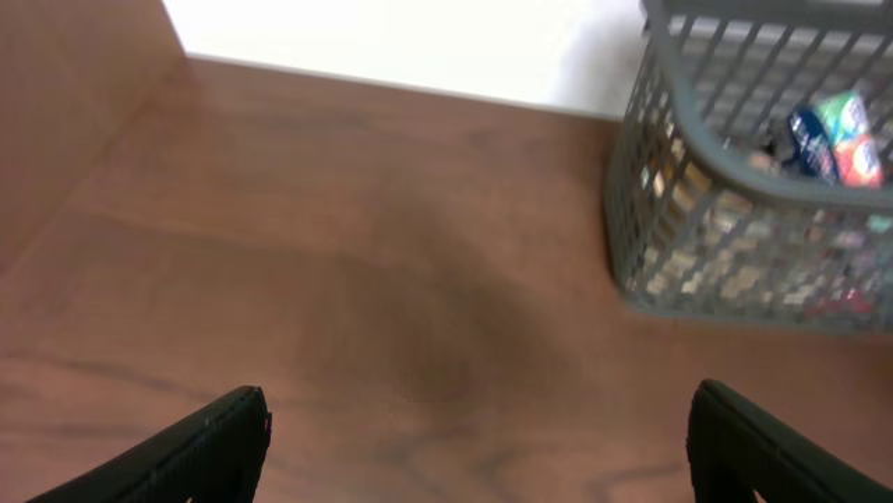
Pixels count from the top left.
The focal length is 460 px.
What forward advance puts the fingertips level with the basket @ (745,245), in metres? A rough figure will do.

0.29 metres

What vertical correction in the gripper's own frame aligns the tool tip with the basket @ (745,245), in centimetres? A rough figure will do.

down: 10 centimetres

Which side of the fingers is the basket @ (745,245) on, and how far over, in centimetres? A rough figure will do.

right: 26 centimetres

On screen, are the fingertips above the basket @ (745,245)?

no

